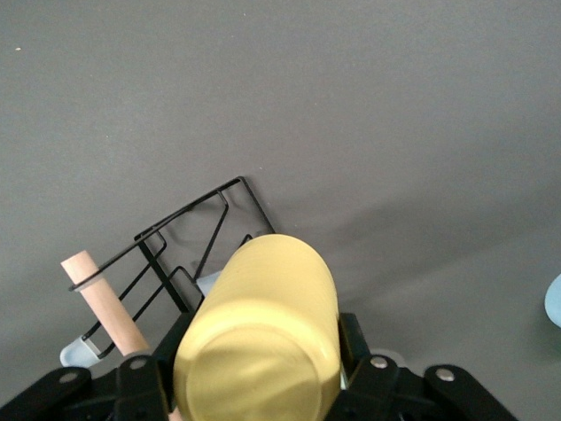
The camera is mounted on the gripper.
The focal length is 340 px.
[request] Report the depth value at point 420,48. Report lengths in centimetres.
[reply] approximately 31.0cm
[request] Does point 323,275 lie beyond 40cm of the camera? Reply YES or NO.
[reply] NO
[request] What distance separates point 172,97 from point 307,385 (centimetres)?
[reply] approximately 29.9cm
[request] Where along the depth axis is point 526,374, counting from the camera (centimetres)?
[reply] approximately 37.3cm
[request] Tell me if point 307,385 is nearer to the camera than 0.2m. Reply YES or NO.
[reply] YES
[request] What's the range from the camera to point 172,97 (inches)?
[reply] approximately 13.1in
